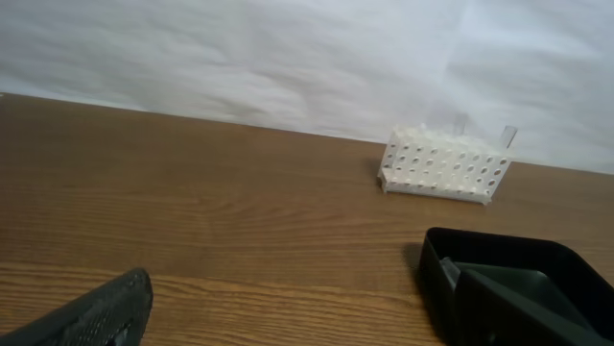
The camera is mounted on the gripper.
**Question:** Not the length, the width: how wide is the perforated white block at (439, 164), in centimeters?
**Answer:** 9.6 centimeters.

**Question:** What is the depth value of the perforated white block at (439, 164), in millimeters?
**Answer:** 467 millimeters.

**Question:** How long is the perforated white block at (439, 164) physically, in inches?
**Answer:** 7.3 inches.

